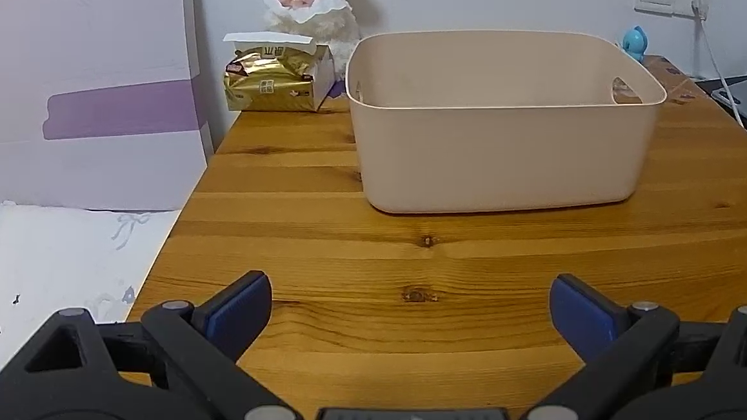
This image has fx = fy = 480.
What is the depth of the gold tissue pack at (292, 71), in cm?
67.6
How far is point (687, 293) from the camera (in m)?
0.35
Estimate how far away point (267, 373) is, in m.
0.30
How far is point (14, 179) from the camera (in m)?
0.80
